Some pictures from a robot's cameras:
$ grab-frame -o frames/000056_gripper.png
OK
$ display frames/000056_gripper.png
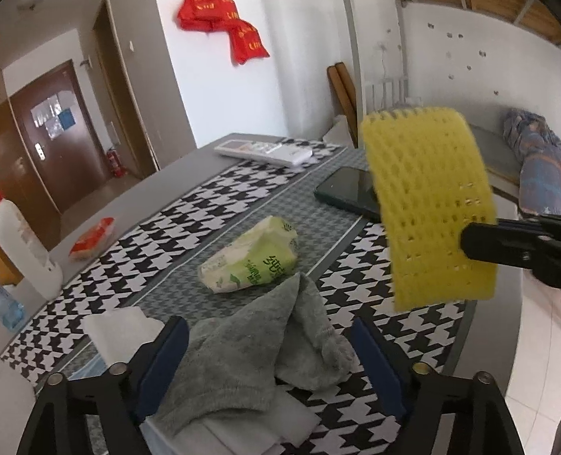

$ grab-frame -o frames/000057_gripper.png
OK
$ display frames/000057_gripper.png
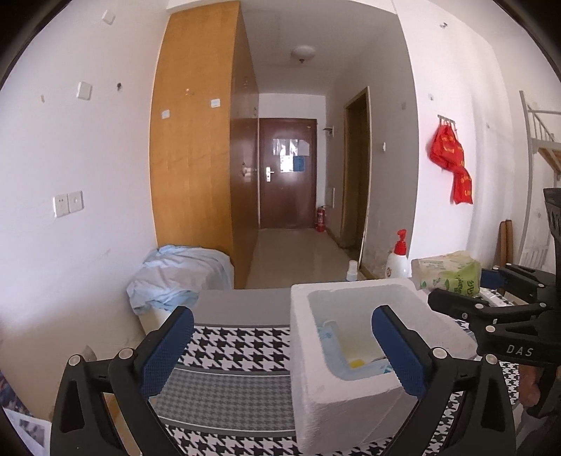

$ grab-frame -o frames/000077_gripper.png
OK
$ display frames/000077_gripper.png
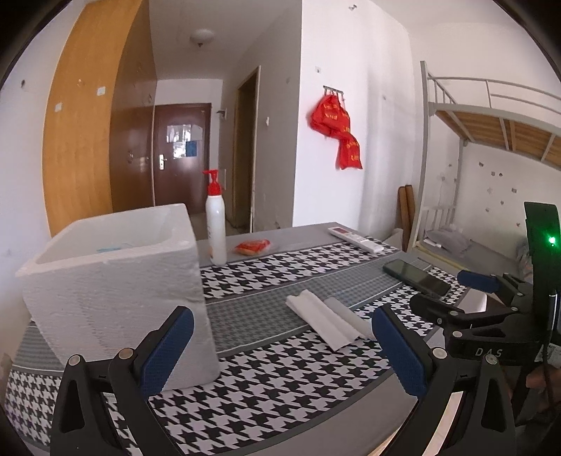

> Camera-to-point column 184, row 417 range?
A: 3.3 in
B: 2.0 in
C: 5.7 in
C
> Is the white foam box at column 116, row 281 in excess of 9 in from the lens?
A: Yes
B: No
B
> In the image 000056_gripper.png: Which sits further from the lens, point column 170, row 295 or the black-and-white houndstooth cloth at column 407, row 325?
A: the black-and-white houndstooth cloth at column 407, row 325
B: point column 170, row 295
B
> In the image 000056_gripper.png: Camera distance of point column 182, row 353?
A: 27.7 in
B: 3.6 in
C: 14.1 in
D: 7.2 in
B
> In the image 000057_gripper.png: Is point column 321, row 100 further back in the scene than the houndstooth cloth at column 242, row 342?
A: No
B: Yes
B
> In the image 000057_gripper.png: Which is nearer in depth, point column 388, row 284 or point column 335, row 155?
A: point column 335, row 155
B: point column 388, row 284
B
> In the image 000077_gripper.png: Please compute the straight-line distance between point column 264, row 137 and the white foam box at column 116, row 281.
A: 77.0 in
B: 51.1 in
A
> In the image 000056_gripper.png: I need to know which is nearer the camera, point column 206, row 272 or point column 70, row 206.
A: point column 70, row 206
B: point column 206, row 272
B
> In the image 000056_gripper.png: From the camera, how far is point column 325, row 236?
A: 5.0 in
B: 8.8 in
B
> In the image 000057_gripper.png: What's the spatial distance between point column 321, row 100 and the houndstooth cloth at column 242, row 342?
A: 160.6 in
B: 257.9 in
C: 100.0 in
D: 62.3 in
A
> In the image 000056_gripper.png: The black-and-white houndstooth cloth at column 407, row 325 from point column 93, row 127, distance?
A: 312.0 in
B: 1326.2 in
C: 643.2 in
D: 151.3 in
D
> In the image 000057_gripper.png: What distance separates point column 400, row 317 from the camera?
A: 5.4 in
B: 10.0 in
B
